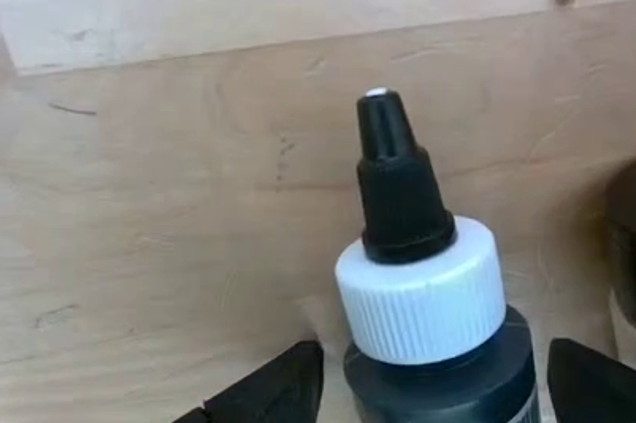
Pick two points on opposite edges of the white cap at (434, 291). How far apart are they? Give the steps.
Actual span: about 2.6 cm
Edge pixels: (346, 313), (501, 276)
Span in pixels = sqrt((501 - 346)^2 + (313 - 276)^2) = 159 px
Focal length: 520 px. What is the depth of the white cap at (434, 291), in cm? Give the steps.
Depth = focal length * actual span / span in pixels = 520 * 2.6 / 159 = 8.5 cm
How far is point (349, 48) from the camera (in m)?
0.09
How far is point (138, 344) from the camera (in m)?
0.10
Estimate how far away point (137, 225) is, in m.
0.09
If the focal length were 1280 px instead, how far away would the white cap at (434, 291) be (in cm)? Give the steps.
Depth = focal length * actual span / span in pixels = 1280 * 2.6 / 159 = 20.9 cm
